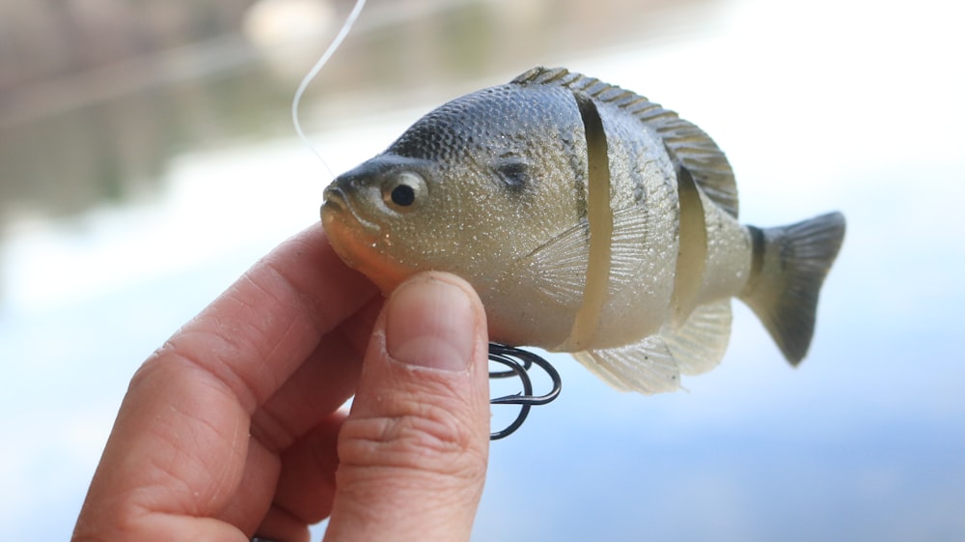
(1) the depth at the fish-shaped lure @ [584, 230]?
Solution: 15.9 cm
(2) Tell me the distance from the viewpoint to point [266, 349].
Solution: 18.3 cm
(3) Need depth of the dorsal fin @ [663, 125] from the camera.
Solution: 18.1 cm
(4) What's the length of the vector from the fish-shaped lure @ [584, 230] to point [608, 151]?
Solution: 1.6 cm
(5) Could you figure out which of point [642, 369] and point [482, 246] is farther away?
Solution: point [642, 369]
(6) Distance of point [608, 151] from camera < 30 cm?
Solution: yes
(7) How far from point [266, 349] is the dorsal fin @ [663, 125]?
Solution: 9.2 cm
